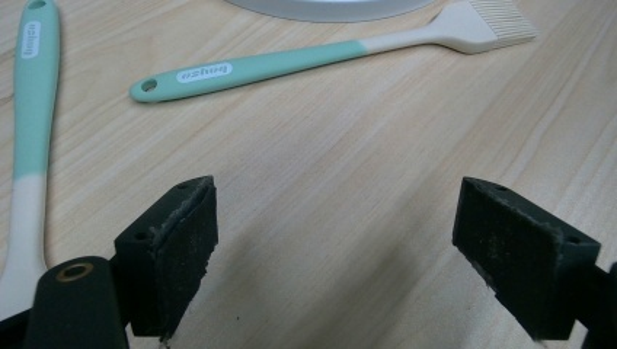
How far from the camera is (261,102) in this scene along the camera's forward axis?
0.143 metres

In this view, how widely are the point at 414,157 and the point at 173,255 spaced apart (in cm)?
10.2

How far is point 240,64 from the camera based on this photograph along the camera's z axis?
0.142 meters

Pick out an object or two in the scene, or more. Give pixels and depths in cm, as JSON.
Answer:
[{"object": "basting brush", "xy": [328, 55], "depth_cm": 14.9}]

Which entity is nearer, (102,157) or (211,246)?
(211,246)

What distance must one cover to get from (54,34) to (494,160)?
0.209 m

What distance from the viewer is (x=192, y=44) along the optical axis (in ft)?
0.514

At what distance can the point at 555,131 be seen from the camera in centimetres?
14.3

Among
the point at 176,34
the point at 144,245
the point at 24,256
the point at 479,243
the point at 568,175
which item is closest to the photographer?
the point at 144,245

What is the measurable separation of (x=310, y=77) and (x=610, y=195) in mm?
138

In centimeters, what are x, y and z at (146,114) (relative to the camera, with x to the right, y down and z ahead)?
(-7.1, -2.6, 13.8)

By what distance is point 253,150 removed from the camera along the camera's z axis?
0.434 ft

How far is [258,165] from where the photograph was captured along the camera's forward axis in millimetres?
130

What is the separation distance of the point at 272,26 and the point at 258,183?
0.292 feet

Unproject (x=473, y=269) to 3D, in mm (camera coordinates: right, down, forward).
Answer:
(61, 35, 115)

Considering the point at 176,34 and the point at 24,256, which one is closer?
the point at 24,256

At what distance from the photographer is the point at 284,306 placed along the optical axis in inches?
4.23

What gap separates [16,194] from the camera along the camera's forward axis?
0.118 meters
